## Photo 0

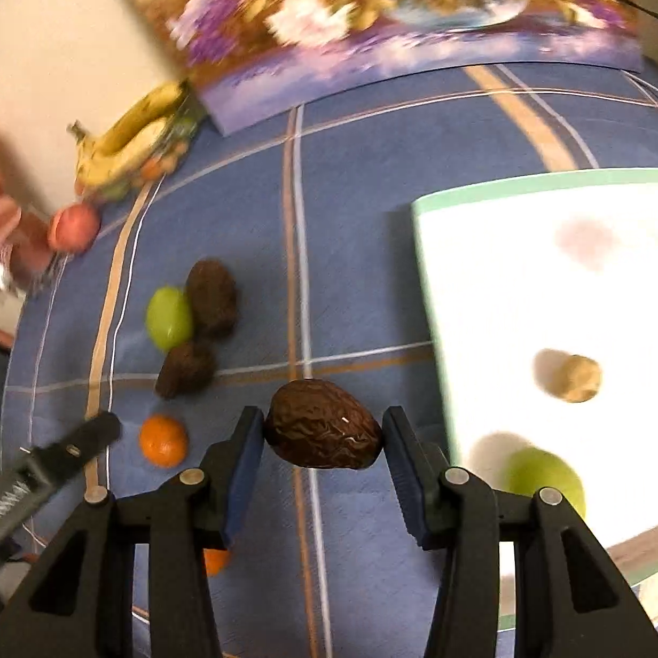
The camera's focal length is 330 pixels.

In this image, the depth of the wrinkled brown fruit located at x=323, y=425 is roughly 10.8 cm.
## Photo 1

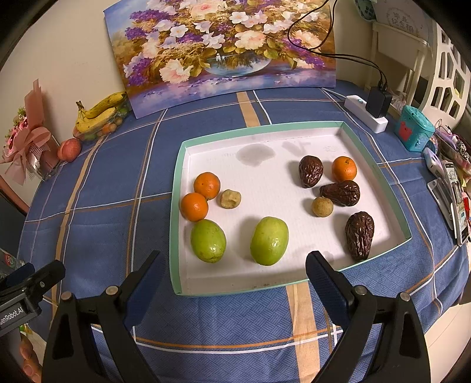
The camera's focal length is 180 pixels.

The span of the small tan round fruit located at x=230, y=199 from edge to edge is 2.7 cm.
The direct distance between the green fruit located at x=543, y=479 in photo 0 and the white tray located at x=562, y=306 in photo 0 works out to 9.9 cm.
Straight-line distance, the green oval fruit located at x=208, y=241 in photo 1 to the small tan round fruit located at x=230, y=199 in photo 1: 6.1 cm.
